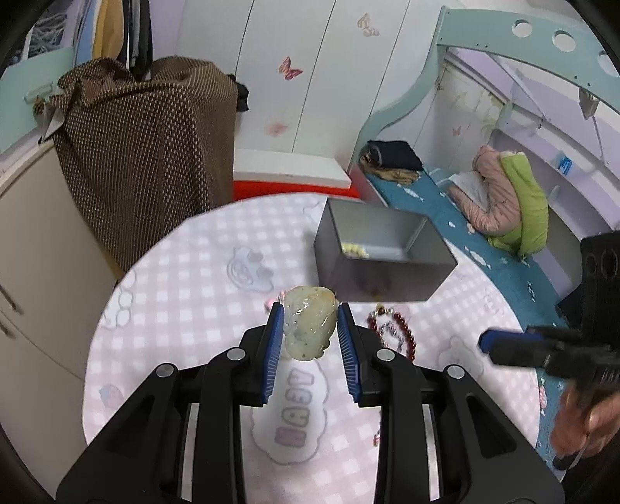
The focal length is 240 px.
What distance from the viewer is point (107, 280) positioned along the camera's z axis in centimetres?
70.8

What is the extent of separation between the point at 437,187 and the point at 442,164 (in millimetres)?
322

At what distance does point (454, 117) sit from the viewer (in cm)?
125.3

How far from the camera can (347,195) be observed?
3.917ft

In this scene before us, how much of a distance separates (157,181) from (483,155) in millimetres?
1607

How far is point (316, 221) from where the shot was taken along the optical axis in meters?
0.335

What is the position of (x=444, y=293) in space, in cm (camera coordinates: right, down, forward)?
(18.4, 6.0, 28.7)

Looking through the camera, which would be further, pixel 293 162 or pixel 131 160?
pixel 293 162

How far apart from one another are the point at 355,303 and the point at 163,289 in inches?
7.93

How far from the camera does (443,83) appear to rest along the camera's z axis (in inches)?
42.10

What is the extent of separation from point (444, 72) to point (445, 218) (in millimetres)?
980

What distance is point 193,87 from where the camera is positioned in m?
0.427

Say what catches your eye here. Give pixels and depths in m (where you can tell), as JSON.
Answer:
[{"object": "pale green-yellow jade pendant", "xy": [310, 333], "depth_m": 0.117}, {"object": "bed", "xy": [442, 196], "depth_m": 1.286}, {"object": "red bead bracelet", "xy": [409, 339]}, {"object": "grey metal box", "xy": [388, 279], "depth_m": 0.224}, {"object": "brown dotted cloth", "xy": [147, 155], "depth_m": 0.454}, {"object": "pink checked table", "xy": [174, 310], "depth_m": 0.192}]

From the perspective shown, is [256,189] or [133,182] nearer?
[133,182]

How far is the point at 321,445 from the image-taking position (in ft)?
0.449

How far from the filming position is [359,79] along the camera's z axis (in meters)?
1.053

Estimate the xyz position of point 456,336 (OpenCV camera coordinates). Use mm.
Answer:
(178, 106, 238)

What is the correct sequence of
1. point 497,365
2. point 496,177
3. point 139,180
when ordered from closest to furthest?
point 497,365, point 139,180, point 496,177
